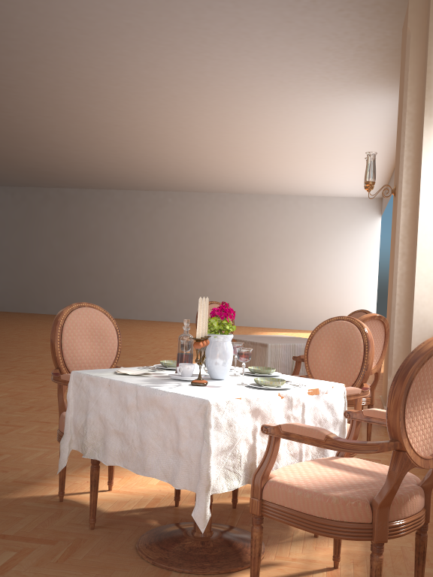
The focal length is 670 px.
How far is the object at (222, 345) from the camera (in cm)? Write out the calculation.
Endpoints: (223, 301), (217, 379)
Physical span ~ 30.5 cm
Span in pixels = sqrt((223 - 217)**2 + (379 - 301)**2) = 78 px
Distance from the camera = focal length * physical span / span in pixels = 670 * 30.5 / 78 = 262.0 cm
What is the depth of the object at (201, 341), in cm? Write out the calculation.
Endpoints: (202, 297), (198, 386)
Physical span ~ 32.2 cm
Span in pixels = sqrt((202 - 198)**2 + (386 - 297)**2) = 89 px
Distance from the camera = focal length * physical span / span in pixels = 670 * 32.2 / 89 = 242.4 cm
